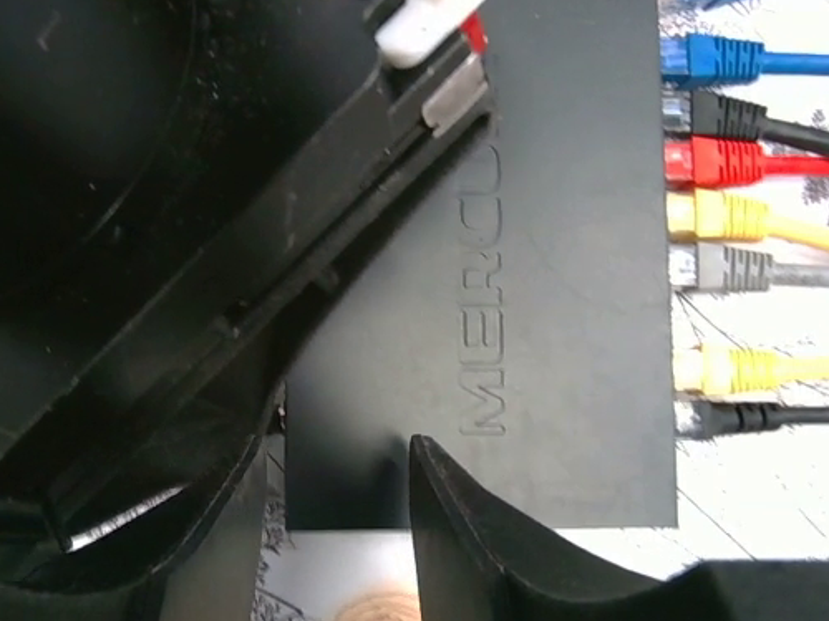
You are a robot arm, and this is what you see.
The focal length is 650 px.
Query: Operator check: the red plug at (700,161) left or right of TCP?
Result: Right, no doubt.
